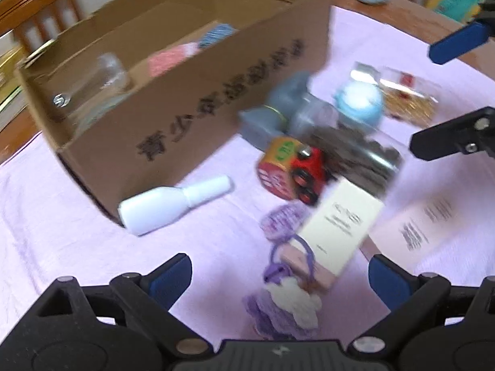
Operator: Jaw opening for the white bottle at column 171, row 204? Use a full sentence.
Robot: Side to side, the width of the white bottle at column 171, row 204 is about 2.6 cm.
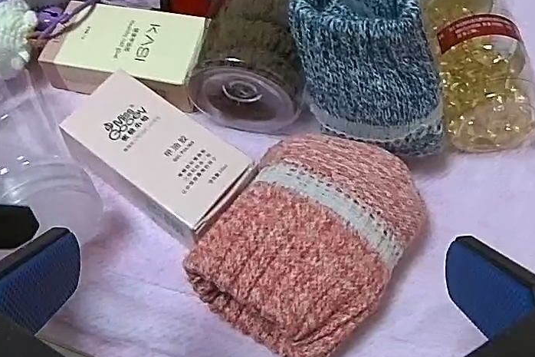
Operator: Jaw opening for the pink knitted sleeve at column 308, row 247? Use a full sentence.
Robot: Side to side, the width of the pink knitted sleeve at column 308, row 247 is about 8.9 cm.
